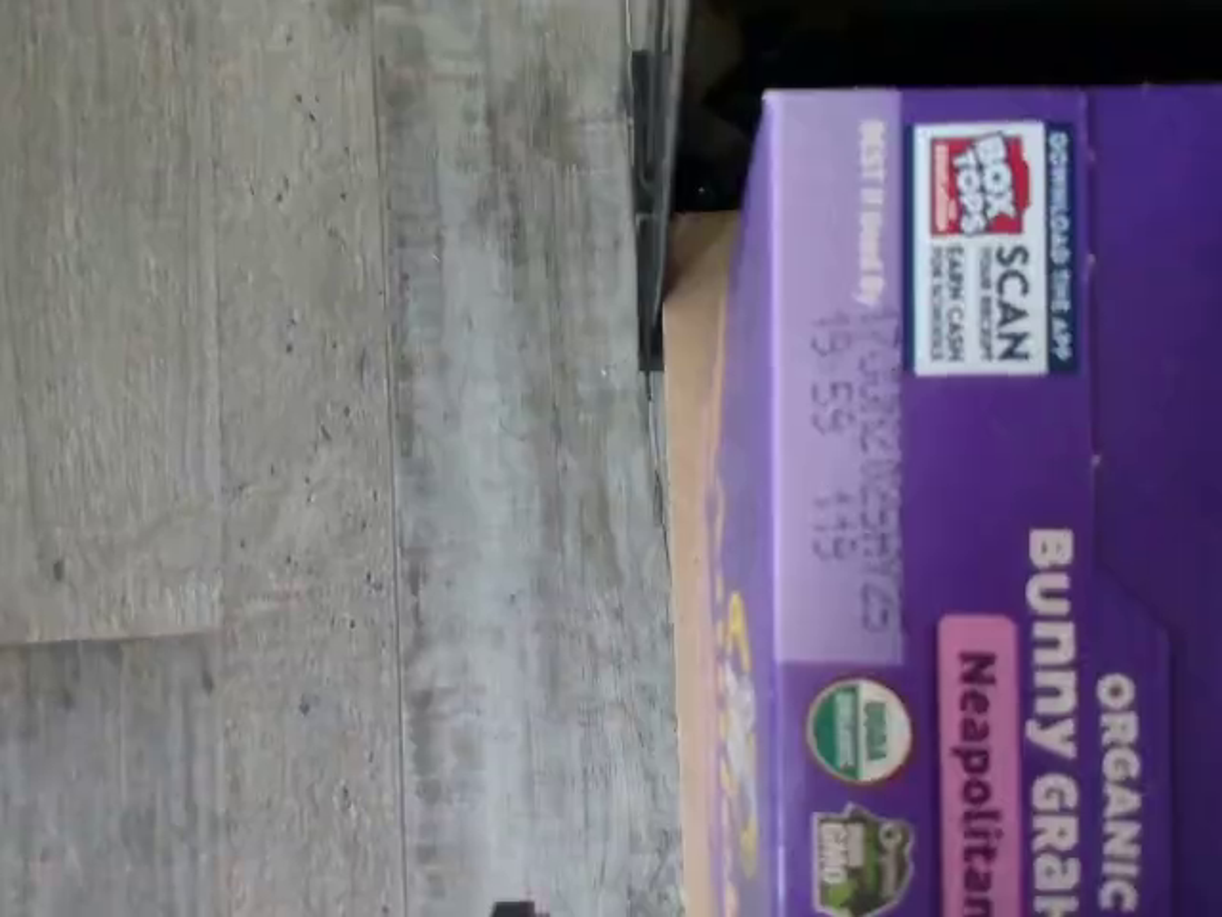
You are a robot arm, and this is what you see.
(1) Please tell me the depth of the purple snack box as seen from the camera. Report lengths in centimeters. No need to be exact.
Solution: Depth: 11 centimeters.
